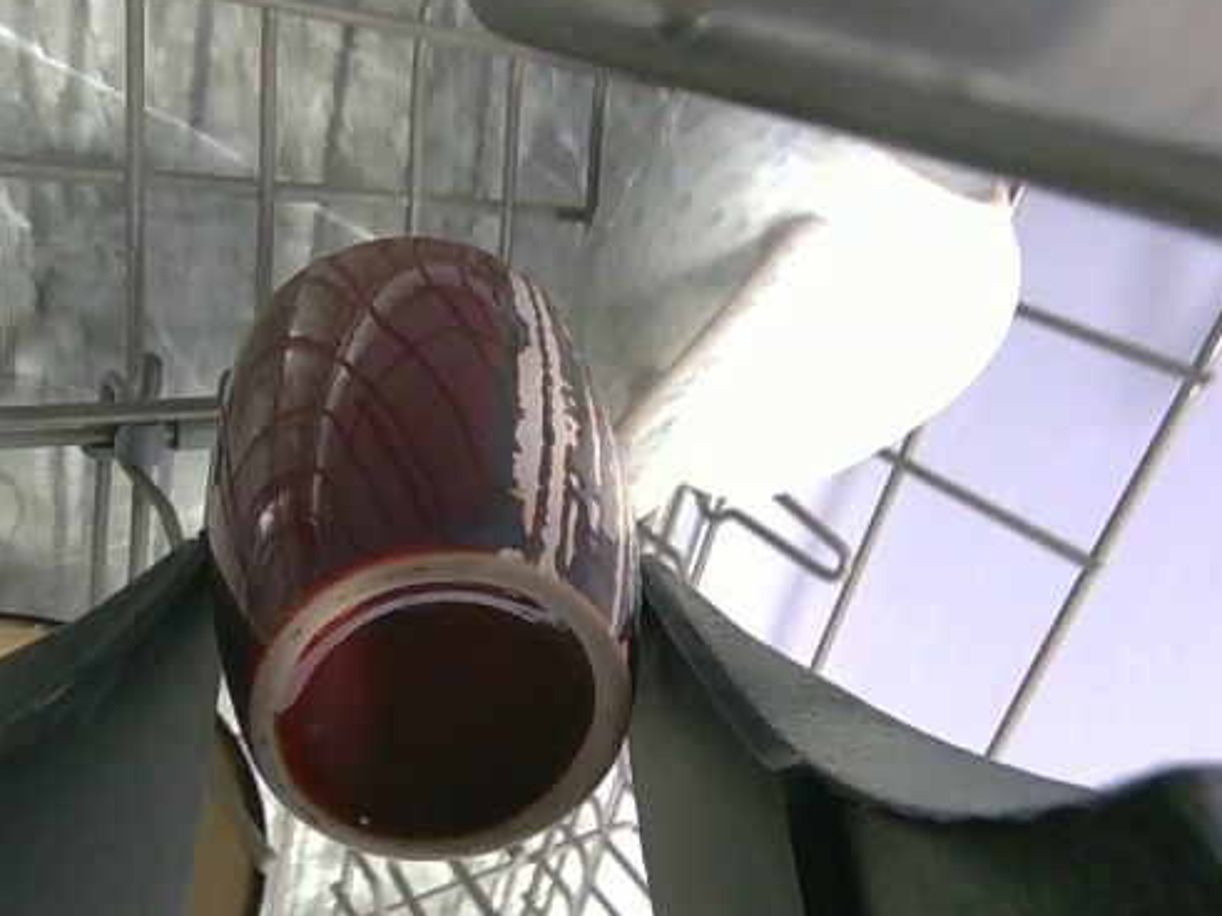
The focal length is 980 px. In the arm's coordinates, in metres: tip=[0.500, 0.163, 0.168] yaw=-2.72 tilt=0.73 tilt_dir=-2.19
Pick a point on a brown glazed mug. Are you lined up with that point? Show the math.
Brown glazed mug: at (426, 551)
Going straight down, the gripper lands at: (100, 283)
Gap right in the image ≈ -0.020 m, after correcting for the viewing angle (in raw pixels, the point is right of the landing spot)
Gap up in the image ≈ 0.029 m, after correcting for the viewing angle (in raw pixels, the point is below the landing spot)
Image right, in the arm's axes = (cos(yaw), sin(yaw)) = (cos(-2.72), sin(-2.72)) = (-0.912, -0.409)
Image up, in the arm's axes = (-sin(yaw), cos(yaw)) = (0.409, -0.912)
Move = gap right × image right + gap up × image up = -0.020 × (-0.912, -0.409) + 0.029 × (0.409, -0.912) = (0.030, -0.018) m
New position = tip + move = (0.500, 0.163) + (0.030, -0.018) = (0.530, 0.145) m
Distance to move = √(0.030² + (-0.018)²) = 0.035 m
Lined up (within 0.02 m)? 0.035 ≥ 0.02, so no
